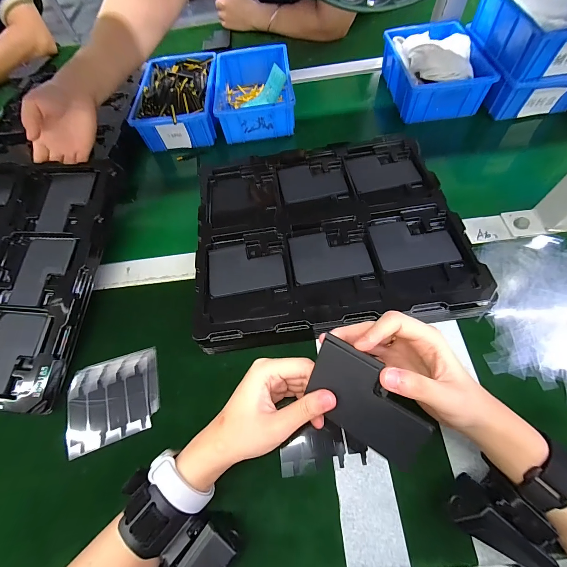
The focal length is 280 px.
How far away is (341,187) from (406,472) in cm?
34.0

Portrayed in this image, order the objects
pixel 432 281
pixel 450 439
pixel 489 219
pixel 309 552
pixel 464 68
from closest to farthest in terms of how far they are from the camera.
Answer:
1. pixel 309 552
2. pixel 450 439
3. pixel 432 281
4. pixel 489 219
5. pixel 464 68

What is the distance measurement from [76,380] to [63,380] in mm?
14

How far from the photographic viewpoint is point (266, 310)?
311 mm

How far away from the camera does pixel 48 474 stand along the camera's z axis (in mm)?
281

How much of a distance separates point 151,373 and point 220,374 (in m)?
0.079

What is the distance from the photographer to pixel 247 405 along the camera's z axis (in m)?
0.234

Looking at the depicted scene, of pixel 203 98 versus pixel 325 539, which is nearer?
pixel 325 539

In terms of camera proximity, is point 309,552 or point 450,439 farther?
point 450,439

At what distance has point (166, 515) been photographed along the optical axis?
0.710ft

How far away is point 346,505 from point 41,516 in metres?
0.287

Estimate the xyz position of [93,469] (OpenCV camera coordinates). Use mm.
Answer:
(-190, 186, 283)

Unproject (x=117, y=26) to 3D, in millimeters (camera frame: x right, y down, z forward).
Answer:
(-256, -396, 435)

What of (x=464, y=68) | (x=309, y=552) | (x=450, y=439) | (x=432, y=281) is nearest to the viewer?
(x=309, y=552)

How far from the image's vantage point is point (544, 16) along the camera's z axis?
0.418m

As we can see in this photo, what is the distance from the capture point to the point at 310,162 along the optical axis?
42.5 centimetres

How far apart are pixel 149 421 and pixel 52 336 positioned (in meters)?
0.156

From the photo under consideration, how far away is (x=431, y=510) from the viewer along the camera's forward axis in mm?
249

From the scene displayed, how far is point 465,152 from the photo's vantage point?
1.750ft

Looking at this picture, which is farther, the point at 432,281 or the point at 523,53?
the point at 523,53

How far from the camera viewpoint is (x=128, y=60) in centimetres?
44.1

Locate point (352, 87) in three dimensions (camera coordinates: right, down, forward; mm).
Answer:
(181, -514, 740)

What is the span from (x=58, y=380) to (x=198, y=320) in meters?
0.178
